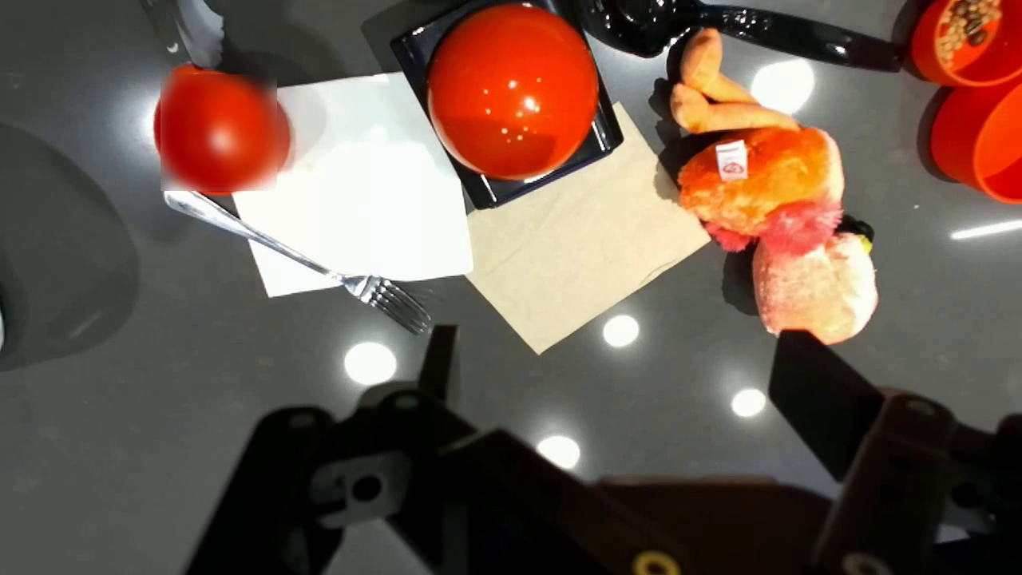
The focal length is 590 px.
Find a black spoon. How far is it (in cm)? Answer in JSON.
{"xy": [636, 25], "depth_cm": 35.3}
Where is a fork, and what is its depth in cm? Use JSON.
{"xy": [374, 290], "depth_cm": 45.2}
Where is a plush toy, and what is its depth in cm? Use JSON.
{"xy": [775, 208], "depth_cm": 36.2}
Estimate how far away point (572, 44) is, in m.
0.290
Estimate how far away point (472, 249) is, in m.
0.441
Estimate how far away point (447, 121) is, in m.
0.299
